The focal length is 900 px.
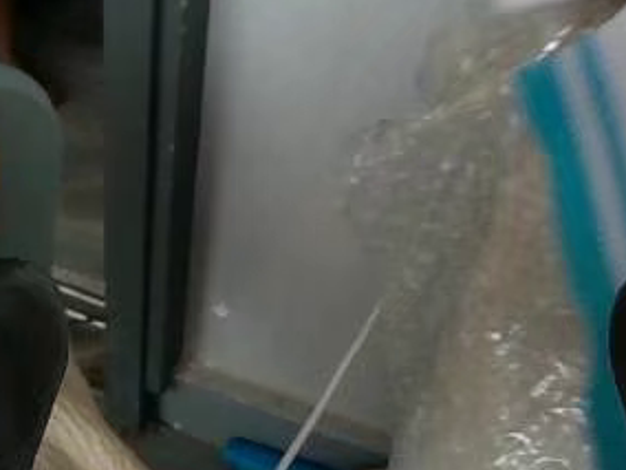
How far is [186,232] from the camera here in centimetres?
97.1

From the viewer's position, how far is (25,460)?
0.091 m

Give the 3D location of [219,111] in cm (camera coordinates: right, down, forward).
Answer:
(-9.3, -12.2, 90.8)

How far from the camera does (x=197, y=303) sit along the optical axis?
1044 millimetres

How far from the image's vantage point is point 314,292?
3.219 ft

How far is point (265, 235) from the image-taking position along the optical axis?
96.5 cm

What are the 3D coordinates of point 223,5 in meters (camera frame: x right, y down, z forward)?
(-0.083, -0.213, 0.850)

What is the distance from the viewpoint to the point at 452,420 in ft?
0.667

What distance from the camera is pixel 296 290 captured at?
987mm

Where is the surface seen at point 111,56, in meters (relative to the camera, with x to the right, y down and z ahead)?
(-0.189, -0.167, 0.853)

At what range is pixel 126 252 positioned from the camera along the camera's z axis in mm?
960

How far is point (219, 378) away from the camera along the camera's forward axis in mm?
1094

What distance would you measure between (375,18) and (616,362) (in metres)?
0.730
